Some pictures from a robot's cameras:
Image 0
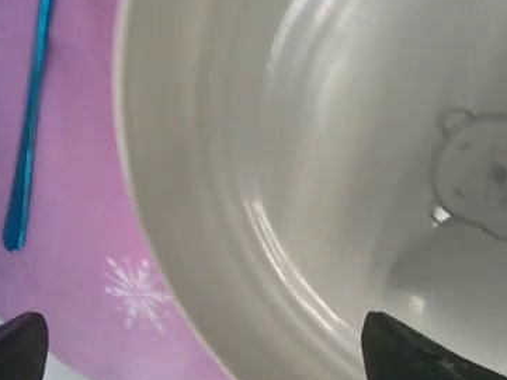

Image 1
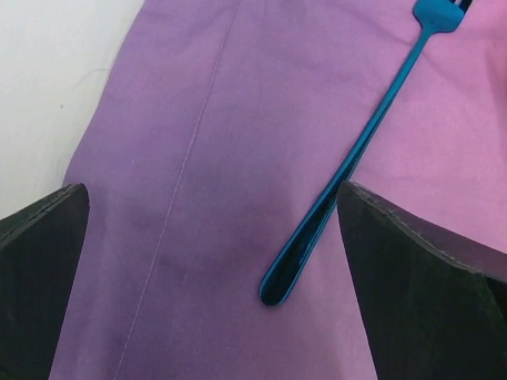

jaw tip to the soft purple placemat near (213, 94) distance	2.8 in
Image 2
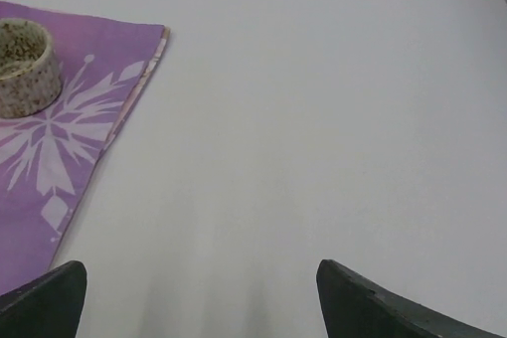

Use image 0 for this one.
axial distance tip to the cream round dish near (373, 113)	1.2 in
